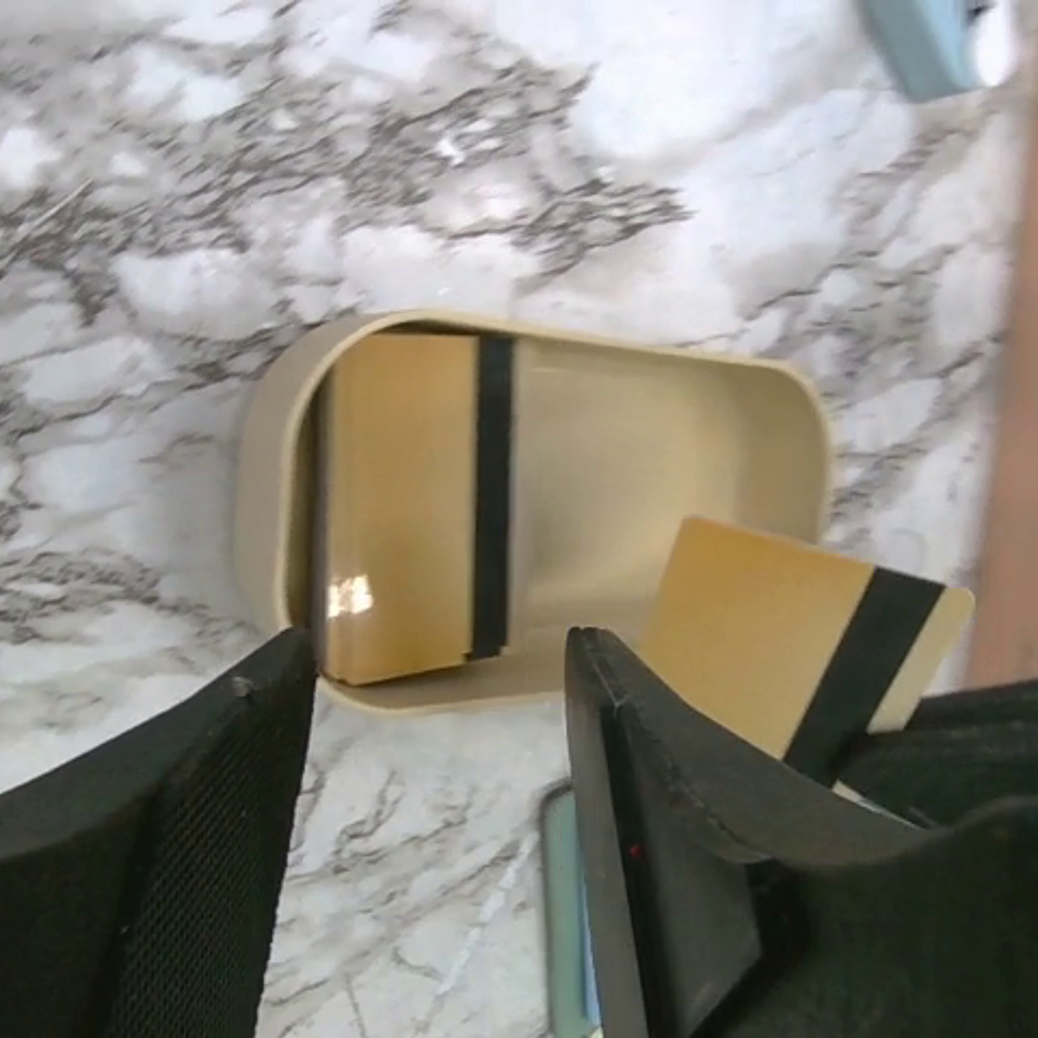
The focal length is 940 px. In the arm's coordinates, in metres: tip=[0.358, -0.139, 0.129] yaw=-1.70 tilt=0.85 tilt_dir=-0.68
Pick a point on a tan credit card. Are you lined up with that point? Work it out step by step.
Tan credit card: at (796, 639)
Where the gripper would land if it went straight down: (268, 558)
Offset right in the image ≈ 0.074 m
Offset up in the image ≈ -0.008 m
Image right, in the arm's axes = (cos(yaw), sin(yaw)) = (cos(-1.70), sin(-1.70)) = (-0.129, -0.992)
Image up, in the arm's axes = (-sin(yaw), cos(yaw)) = (0.992, -0.129)
Move = offset right · image right + offset up · image up = 0.074 · (-0.129, -0.992) + (-0.008) · (0.992, -0.129) = (-0.017, -0.072) m
Goal = tip + move = (0.358, -0.139) + (-0.017, -0.072) = (0.341, -0.211) m
Length of the move = √((-0.017)² + (-0.072)²) = 0.074 m
Lined up (within 0.02 m)? 0.074 ≥ 0.02, so no
